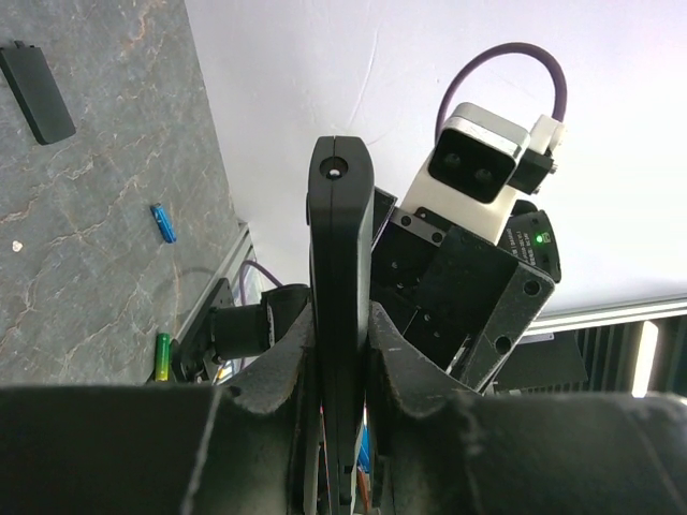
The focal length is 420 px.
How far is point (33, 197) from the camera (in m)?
0.257
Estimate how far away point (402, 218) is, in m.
0.238
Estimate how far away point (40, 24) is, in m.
0.285
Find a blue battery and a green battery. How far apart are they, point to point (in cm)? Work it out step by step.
Blue battery: at (158, 211), depth: about 41.2 cm
Green battery: at (163, 343), depth: about 38.3 cm
Offset across the image: about 12.5 cm
Depth offset = 41.2 - 38.3 = 2.9 cm
Straight-line distance = sqrt(offset across the image^2 + depth offset^2) = sqrt(12.5^2 + 2.9^2) = 12.8 cm
